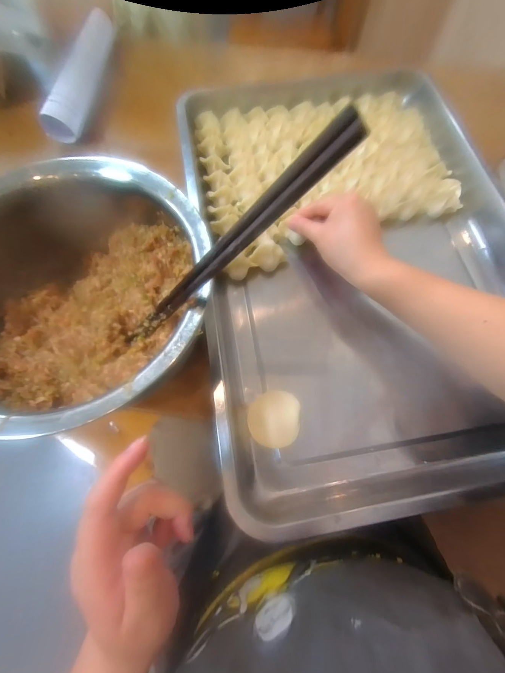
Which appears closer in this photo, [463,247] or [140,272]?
[140,272]

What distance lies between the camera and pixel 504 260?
1.244ft

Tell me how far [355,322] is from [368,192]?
0.202 meters

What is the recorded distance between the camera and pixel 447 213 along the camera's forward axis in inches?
16.84

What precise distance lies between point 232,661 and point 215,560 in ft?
0.598

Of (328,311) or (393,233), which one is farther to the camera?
(393,233)

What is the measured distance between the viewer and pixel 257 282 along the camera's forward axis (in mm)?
395

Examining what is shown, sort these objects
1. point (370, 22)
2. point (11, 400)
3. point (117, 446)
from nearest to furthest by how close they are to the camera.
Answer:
point (11, 400), point (117, 446), point (370, 22)

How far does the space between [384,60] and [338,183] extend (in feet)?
5.536

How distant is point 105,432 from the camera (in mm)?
610

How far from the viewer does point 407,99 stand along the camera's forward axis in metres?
0.505

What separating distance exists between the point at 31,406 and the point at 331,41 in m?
2.093

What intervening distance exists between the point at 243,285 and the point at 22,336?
0.797 ft

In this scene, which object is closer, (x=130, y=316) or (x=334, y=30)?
(x=130, y=316)

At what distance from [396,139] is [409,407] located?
42.0cm

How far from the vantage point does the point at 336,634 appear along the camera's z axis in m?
0.189

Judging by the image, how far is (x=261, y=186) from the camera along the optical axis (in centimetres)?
42.6

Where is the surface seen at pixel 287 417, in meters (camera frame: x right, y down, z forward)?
(0.038, 0.088, 0.323)

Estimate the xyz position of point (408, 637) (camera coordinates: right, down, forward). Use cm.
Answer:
(9.5, 18.4, 18.0)

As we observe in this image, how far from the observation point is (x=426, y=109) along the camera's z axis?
1.594 feet

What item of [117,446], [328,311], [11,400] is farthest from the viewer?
[117,446]

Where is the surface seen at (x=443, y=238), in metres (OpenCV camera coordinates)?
(0.275, -0.141, 0.424)

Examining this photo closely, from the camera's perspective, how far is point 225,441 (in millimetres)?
270
